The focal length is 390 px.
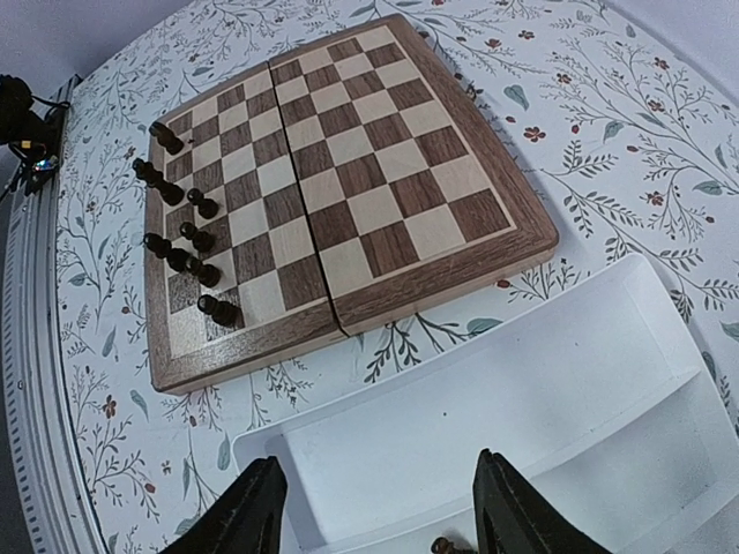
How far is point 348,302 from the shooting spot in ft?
0.756

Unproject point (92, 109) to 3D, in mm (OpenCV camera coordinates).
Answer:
(-431, -256, 467)

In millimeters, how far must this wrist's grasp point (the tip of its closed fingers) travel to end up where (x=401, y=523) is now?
136

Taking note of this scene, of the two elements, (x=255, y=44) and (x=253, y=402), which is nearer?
(x=253, y=402)

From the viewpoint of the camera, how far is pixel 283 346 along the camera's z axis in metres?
0.231

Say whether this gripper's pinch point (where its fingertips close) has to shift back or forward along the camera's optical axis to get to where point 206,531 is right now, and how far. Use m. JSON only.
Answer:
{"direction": "back", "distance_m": 0.034}

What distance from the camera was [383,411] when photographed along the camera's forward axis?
225 mm

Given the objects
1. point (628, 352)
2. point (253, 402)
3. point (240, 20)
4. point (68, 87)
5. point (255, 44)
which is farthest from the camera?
point (68, 87)

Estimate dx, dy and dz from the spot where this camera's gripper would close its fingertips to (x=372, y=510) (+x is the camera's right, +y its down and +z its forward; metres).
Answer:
(-0.001, 0.087, 0.110)

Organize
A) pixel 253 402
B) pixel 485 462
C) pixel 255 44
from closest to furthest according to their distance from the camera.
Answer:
pixel 485 462 → pixel 253 402 → pixel 255 44

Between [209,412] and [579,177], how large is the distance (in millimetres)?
316

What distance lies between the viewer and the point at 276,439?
0.758 feet

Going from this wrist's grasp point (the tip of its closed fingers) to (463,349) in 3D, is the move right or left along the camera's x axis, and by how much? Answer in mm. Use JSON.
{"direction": "right", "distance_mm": 48}

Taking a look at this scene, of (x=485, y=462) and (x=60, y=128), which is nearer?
(x=485, y=462)

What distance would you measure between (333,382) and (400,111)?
0.201 m

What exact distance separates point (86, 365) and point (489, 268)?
347 mm

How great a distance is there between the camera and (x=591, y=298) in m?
0.222

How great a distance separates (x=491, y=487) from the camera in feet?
0.263

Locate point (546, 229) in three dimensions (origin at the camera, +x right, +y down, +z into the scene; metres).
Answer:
(0.106, -0.028, 0.222)

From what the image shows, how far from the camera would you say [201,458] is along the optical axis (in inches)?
9.35

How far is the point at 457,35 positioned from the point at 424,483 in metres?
0.392

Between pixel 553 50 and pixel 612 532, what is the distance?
0.398m

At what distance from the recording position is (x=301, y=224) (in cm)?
25.9

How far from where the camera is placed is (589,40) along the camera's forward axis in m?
0.309

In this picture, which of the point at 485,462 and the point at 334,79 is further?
the point at 334,79

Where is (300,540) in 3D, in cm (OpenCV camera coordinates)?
(-4.4, 16.4, 20.3)

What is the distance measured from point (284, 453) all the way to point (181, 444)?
85mm
